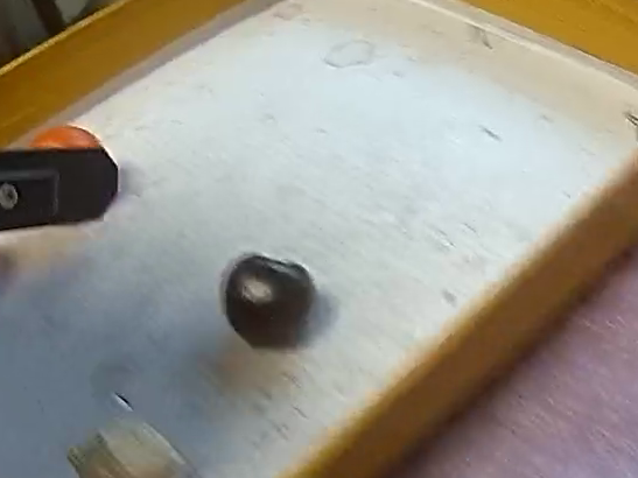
What's the plum's width in mm? No need to be exact.
Answer: 27 millimetres
If I'm looking through this camera, how far away is the plum in mm? No need to be exact.
Answer: 203 millimetres
